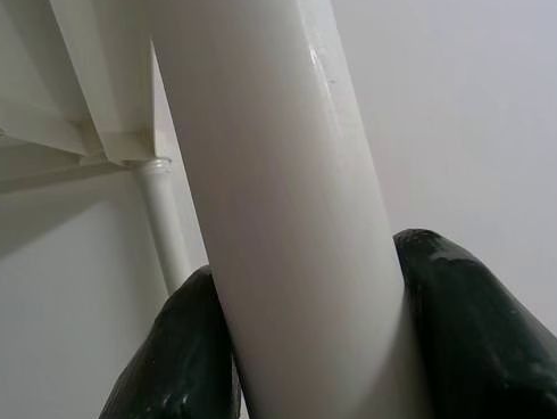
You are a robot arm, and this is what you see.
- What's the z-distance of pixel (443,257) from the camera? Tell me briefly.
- Roughly 70 millimeters from the viewpoint.
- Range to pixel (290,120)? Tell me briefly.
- 67 millimeters.
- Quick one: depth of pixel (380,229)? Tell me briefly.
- Depth: 72 millimeters.
